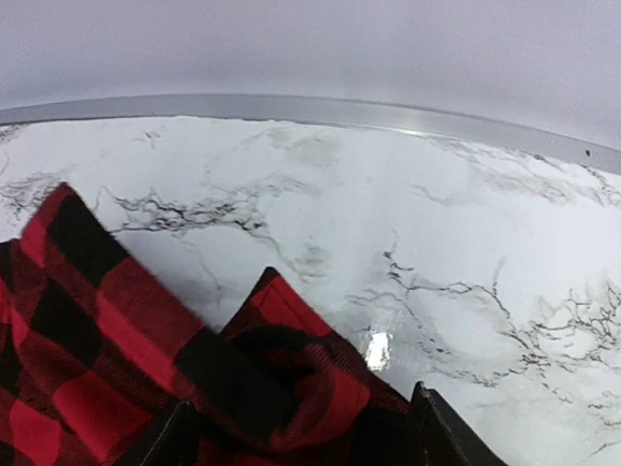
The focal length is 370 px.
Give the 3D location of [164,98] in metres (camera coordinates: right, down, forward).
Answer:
(-0.104, -0.097, 0.240)

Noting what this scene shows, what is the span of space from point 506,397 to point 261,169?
0.546 ft

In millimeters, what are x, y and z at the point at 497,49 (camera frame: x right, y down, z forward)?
(94, -90, 152)

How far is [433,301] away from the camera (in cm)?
15.6

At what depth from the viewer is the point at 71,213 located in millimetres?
126

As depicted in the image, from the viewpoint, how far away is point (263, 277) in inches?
6.78

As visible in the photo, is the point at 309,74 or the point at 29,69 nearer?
the point at 309,74

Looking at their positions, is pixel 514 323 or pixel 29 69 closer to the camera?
pixel 514 323

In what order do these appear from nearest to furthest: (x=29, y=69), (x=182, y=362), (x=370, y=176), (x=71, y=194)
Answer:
(x=182, y=362) → (x=71, y=194) → (x=370, y=176) → (x=29, y=69)

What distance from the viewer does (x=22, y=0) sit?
0.167 metres

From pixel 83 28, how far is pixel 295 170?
7.13 inches

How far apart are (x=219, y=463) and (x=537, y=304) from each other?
5.83 inches

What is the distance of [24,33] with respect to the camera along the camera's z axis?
19.8cm

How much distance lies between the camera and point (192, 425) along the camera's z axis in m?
0.091

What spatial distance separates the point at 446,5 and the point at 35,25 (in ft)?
0.898

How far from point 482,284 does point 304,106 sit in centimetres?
14.0

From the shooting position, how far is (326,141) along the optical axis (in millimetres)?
199

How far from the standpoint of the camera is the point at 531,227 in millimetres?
161

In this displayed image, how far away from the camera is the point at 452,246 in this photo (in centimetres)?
16.5

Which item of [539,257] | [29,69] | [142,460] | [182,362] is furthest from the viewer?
[29,69]

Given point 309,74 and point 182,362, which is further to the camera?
point 309,74

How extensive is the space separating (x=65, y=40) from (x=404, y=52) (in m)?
0.236

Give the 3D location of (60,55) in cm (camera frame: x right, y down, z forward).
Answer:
(-19.4, -14.0, 22.0)
